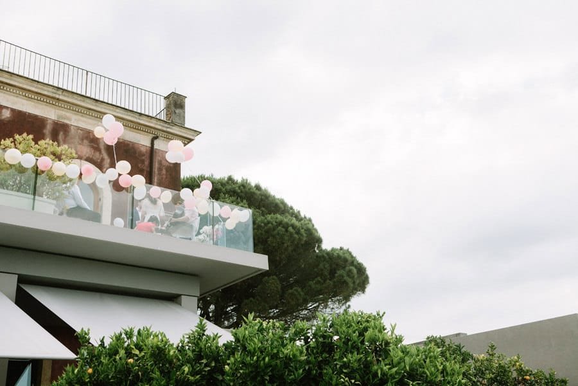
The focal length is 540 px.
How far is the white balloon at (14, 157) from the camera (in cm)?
960.9
